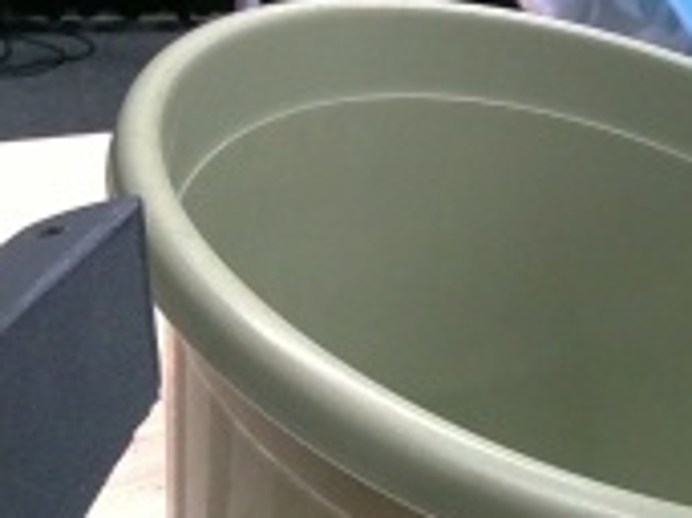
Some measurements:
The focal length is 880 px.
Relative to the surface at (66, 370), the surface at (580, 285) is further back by 19.2 cm.
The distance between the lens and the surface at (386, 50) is 25.5 cm.
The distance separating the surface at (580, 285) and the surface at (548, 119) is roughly 5.4 cm.
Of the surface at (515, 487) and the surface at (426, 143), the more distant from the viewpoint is the surface at (426, 143).
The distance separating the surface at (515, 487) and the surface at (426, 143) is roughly 17.2 cm.
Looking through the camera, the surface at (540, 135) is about 27.1 cm away.
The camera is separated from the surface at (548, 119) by 27.0 cm.
